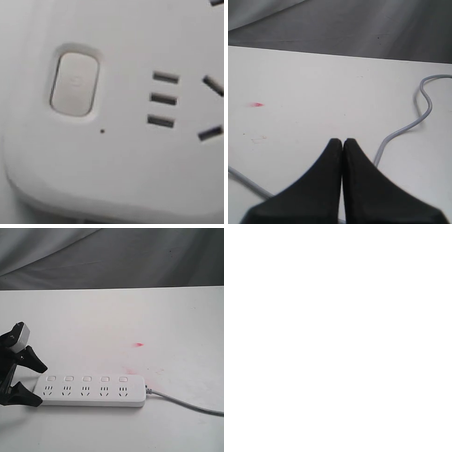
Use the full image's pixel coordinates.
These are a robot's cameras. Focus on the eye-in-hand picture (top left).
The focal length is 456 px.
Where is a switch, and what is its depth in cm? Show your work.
Position in the image: (74, 85)
Edges: (68, 115), (81, 48)
Size in pixels = √((81 - 68)² + (115 - 48)²) = 68 px
Actual size ≈ 1.9 cm
Distance from the camera = focal length × actual size / size in pixels = 456 × 1.9 / 68 = 12.7 cm
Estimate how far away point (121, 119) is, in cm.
12.3
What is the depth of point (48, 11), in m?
0.13
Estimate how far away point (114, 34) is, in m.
0.13
